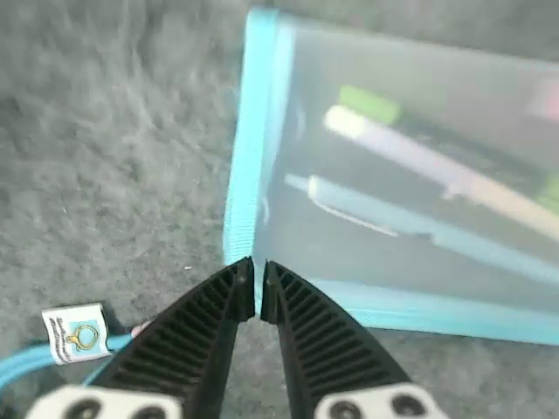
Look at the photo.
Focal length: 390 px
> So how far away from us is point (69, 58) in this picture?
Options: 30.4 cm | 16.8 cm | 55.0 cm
16.8 cm
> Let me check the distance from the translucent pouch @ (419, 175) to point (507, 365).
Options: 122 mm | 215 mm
122 mm
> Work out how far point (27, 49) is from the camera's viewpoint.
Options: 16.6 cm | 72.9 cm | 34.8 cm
16.6 cm
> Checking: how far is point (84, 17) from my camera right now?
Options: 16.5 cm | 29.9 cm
16.5 cm
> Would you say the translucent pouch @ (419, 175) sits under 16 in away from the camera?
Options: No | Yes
Yes
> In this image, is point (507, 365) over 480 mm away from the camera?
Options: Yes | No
No
